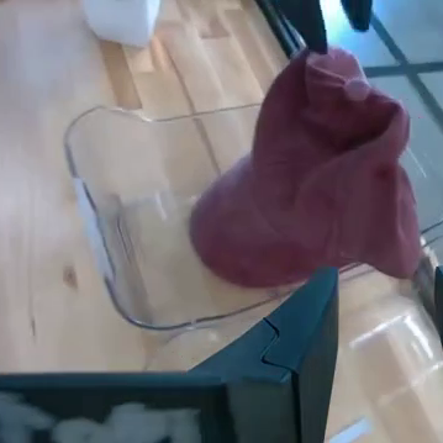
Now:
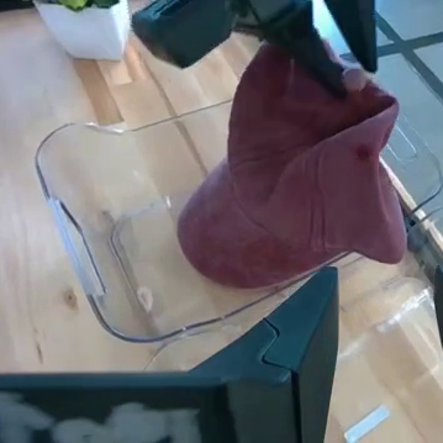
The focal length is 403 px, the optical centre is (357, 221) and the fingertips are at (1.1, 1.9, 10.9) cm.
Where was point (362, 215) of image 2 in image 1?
[379, 228]
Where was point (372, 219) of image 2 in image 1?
[388, 233]
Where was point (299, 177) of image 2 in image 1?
[321, 184]
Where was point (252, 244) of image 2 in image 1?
[265, 246]
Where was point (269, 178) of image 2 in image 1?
[289, 182]
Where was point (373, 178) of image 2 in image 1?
[392, 193]
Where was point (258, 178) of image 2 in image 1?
[280, 181]
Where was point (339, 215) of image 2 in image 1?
[356, 226]
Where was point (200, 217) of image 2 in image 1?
[214, 214]
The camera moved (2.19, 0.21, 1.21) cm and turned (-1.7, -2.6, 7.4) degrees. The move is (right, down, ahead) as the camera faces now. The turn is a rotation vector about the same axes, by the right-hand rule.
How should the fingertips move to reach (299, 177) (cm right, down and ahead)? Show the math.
In image 1: (321, 184)
Lens distortion: small
Corrected for the turn = (321, 184) rotated by (1.7, 2.6, -7.4) degrees = (334, 176)
Disparity in x = 334 − 299 = 35 px
Pixels from centre = 334 − 357 = -23 px
Depth = (focal length × move right − pixels from centre × move ahead) ÷ disparity = (403 × 2.19 − (-23) × 1.21) ÷ 35 = (882.57 − (-27.83)) ÷ 35 = 910.4 ÷ 35 = 26.0 cm
Right of the camera = (x − centre x) × depth ÷ focal length = (299 − 357) × 26.0 ÷ 403 = -3.7 cm
Down from the camera = (y − centre y) × depth ÷ focal length = (177 − 221) × 26.0 ÷ 403 = -2.8 cm
Offset = (right, down, depth) − fingertips = (-3.7, -2.8, 26.0) − (1.1, 1.9, 10.9) = (-4.8, -4.7, 15.1) cm
Between the fingers? no
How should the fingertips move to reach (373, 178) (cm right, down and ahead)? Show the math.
In image 1: (392, 193)
Lens distortion: small
Corrected for the turn = (392, 193) rotated by (1.7, 2.6, -7.4) degrees = (406, 175)
Disparity in x = 406 − 373 = 33 px
Pixels from centre = 406 − 357 = 49 px
Depth = (focal length × move right − pixels from centre × move ahead) ÷ disparity = (403 × 2.19 − 49 × 1.21) ÷ 33 = (882.57 − 59.29) ÷ 33 = 823.28 ÷ 33 = 24.9 cm
Right of the camera = (x − centre x) × depth ÷ focal length = (373 − 357) × 24.9 ÷ 403 = 1.0 cm
Down from the camera = (y − centre y) × depth ÷ focal length = (178 − 221) × 24.9 ÷ 403 = -2.7 cm
Offset = (right, down, depth) − fingertips = (1.0, -2.7, 24.9) − (1.1, 1.9, 10.9) = (-0.1, -4.6, 14.0) cm
Between the fingers? no
